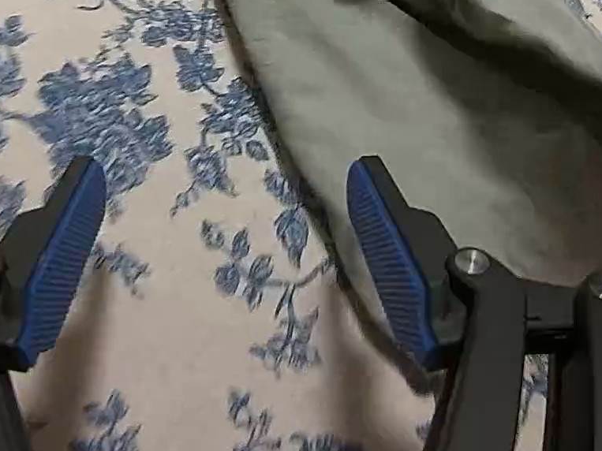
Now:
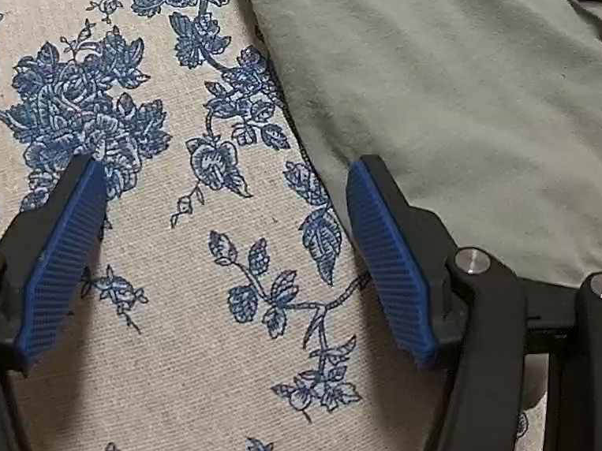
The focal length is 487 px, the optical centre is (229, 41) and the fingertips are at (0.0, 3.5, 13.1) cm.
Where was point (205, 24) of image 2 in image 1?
[203, 57]
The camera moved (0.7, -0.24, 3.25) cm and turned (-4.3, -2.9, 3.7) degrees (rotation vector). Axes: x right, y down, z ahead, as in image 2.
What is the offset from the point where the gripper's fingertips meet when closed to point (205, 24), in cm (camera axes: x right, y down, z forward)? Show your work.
In image 1: (203, 57)
Lens distortion: small
Without the rotation = (203, 57) rotated by (4.3, 2.9, -3.7) degrees = (228, 21)
Shift in x = 228 - 205 = 23 px
Pixels from centre = 228 - 229 = -1 px
Depth = (focal length · move right - pixels from centre · move ahead) / shift = (487 · 0.7 - (-1) · 3.25) / 23 = (340.9 - (-3.25)) / 23 = 344.15 / 23 = 15.0 cm
Right of the camera = (x - centre x) · depth / focal length = (205 - 229) · 15.0 / 487 = -0.7 cm
Down from the camera = (y - centre y) · depth / focal length = (24 - 41) · 15.0 / 487 = -0.5 cm
Offset = (right, down, depth) - fingertips = (-0.7, -0.5, 15.0) - (0.0, 3.5, 13.1) = (-0.7, -4.0, 1.9) cm
Would closing now pinch that exact spot? no
